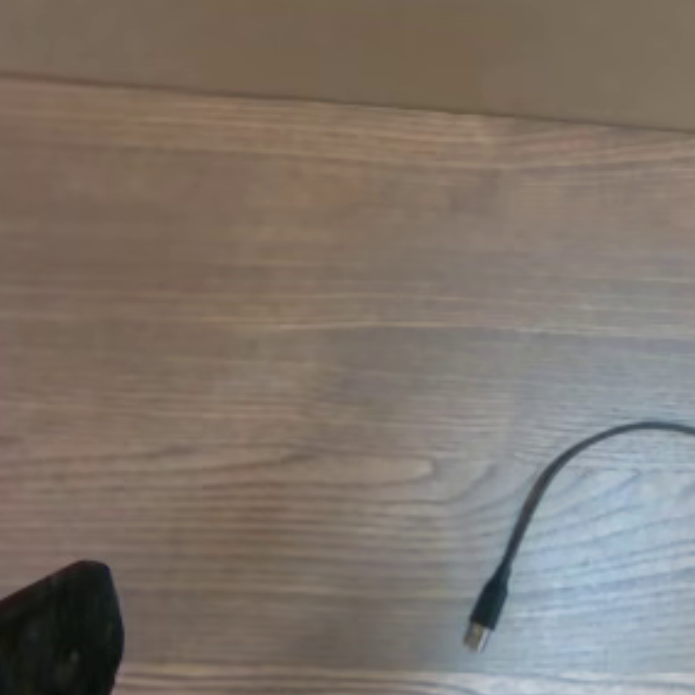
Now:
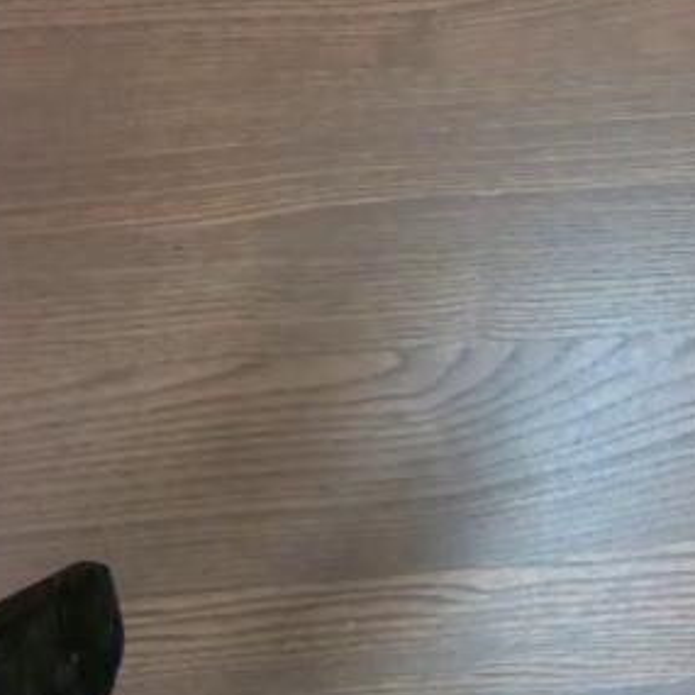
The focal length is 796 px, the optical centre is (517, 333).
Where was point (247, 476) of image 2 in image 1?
[280, 558]
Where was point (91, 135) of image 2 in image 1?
[194, 241]
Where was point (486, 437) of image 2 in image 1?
[501, 549]
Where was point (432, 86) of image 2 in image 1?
[491, 234]
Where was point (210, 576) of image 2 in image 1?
[232, 649]
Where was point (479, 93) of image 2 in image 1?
[530, 244]
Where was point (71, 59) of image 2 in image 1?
[188, 177]
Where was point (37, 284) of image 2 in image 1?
[125, 362]
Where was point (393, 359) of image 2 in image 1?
[427, 467]
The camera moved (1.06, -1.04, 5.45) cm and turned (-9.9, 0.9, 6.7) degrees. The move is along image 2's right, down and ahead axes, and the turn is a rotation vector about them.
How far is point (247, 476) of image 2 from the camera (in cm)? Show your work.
Same point in image 1: (280, 558)
Lens distortion: small
With the camera's turn undone = (280, 558) rotated by (9.9, -0.9, -6.7) degrees = (294, 442)
Shift in x = 294 - 247 = 47 px
Pixels from centre = 294 - 517 = -223 px
Depth = (focal length * move right - pixels from centre * move ahead) / shift = (796 * 1.06 - (-223) * 5.45) / 47 = (843.76 - (-1215.35)) / 47 = 2059.11 / 47 = 43.8 cm
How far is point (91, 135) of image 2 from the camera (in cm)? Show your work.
Same point in image 1: (194, 241)
Lens distortion: small
With the camera's turn undone = (194, 241) rotated by (9.9, -0.9, -6.7) degrees = (152, 138)
Shift in x = 152 - 91 = 61 px
Pixels from centre = 152 - 517 = -365 px
Depth = (focal length * move right - pixels from centre * move ahead) / shift = (796 * 1.06 - (-365) * 5.45) / 61 = (843.76 - (-1989.25)) / 61 = 2833.01 / 61 = 46.4 cm
